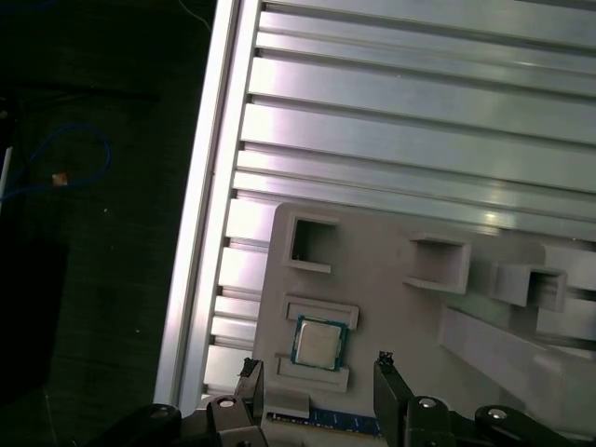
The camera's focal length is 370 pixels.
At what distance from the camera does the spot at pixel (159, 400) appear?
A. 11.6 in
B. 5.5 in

A

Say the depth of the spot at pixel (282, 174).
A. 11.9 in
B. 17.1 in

A

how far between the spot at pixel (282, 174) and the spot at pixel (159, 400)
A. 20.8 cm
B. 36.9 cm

A

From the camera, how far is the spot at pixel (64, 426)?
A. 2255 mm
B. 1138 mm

B

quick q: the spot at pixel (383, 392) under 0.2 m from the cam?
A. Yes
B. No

A

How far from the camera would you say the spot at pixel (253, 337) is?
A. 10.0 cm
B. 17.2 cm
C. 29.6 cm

C

